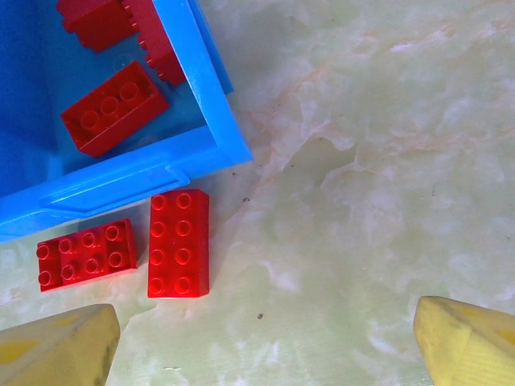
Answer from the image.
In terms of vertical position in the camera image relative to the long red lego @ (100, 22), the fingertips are further down.
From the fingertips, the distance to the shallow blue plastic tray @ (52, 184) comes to 0.139 m.
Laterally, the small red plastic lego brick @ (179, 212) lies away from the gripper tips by 0.049 m to the left.
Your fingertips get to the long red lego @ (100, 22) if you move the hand 0.114 m to the left, 0.090 m up and 0.180 m forward.
